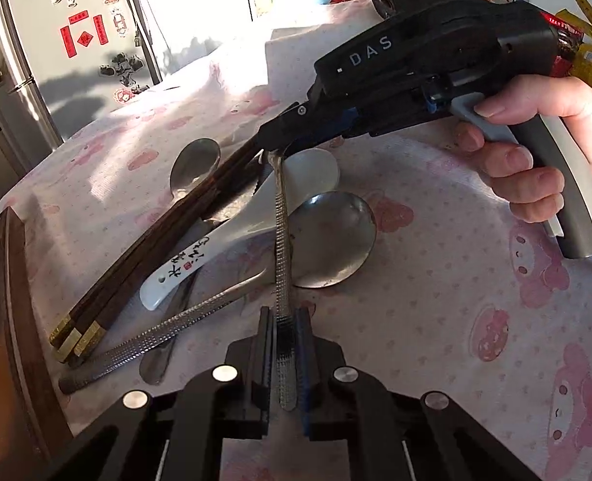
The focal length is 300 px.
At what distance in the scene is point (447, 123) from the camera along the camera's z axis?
0.22 metres

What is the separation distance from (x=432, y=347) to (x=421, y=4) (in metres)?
0.14

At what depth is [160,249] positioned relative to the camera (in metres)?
0.15

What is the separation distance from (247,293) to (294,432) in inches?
2.69

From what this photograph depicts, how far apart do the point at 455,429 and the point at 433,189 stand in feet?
0.51

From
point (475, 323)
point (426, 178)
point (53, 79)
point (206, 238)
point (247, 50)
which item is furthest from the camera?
point (53, 79)

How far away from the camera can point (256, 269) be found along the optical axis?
5.88 inches

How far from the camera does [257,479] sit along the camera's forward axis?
86 mm

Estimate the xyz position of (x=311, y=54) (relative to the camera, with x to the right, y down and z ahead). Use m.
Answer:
(0.017, -0.181, 0.249)

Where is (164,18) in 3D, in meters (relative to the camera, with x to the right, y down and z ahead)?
(-0.383, -0.663, 0.634)

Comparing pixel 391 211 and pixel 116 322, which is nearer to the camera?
pixel 116 322

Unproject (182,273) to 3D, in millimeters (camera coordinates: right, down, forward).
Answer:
(-57, 16, 141)

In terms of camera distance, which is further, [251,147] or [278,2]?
[278,2]

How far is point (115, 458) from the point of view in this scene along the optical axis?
0.04 m

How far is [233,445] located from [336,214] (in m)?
0.12

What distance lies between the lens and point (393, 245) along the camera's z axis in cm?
15.1

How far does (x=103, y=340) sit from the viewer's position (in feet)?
0.42

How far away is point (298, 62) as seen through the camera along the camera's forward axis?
260 mm

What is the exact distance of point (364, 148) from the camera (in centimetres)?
20.9

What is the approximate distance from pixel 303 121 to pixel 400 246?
0.09 m

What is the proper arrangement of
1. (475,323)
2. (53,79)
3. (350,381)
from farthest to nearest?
(53,79)
(475,323)
(350,381)

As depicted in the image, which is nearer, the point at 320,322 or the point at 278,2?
the point at 320,322

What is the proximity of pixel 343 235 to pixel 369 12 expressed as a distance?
0.742ft
